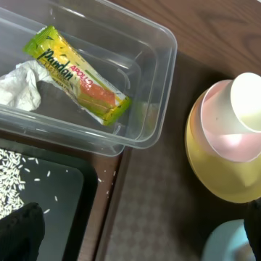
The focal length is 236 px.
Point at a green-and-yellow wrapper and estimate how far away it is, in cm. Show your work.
Position in the image: (75, 76)
Edges: (34, 35), (119, 116)
Apparent span = √((119 - 34)² + (116 - 35)²) = 117 px
Actual span ≈ 13.5 cm
Distance from the camera = focal length · actual span / apparent span = 236 · 13.5 / 117 = 27.2 cm
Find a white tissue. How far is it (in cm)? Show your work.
Position in the image: (17, 86)
Edges: (7, 73), (39, 105)
Apparent span = √((39 - 7)² + (105 - 73)²) = 45 px
Actual span ≈ 4.7 cm
Distance from the camera = focal length · actual span / apparent span = 236 · 4.7 / 45 = 24.6 cm
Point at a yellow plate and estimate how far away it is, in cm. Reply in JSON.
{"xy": [235, 180], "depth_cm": 36.8}
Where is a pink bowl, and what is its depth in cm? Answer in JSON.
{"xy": [236, 148], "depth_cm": 35.7}
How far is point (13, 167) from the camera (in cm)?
26.7
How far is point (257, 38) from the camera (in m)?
0.45
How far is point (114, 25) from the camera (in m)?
0.26
